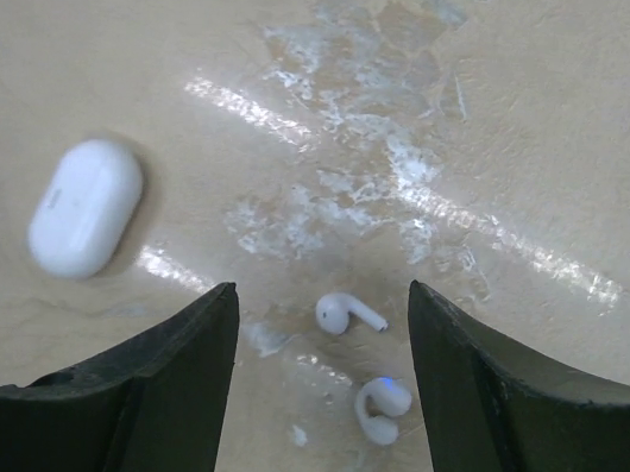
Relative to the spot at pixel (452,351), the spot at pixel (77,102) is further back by 13.9cm.
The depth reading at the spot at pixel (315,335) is 21.3cm.
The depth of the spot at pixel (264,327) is 21.7cm.
